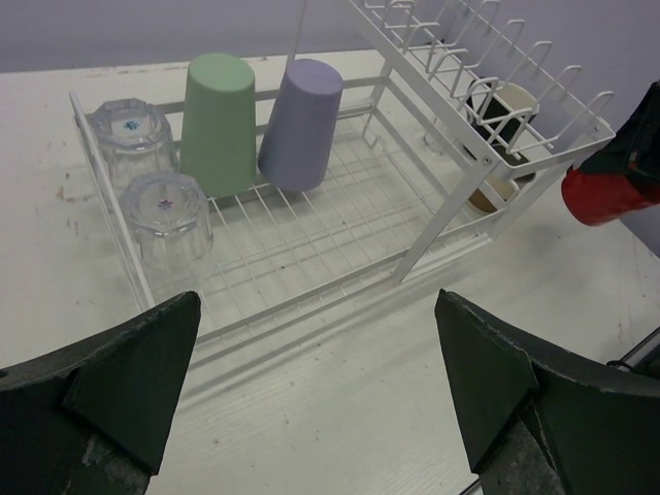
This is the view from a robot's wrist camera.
Question: Tell me how wide the green tumbler located at (x=219, y=134) is. In centimeters, please. Round it. Write numbers in words.
Answer: Seven centimetres

Question: What would a ruler say the green tumbler located at (x=219, y=134) is, lengthwise? In centimeters, please. Round it. Write numbers in words.
Answer: Fourteen centimetres

Question: What's the actual width across the lavender tumbler located at (x=294, y=154)? In centimeters, please. Round it. Write numbers in words.
Answer: Seven centimetres

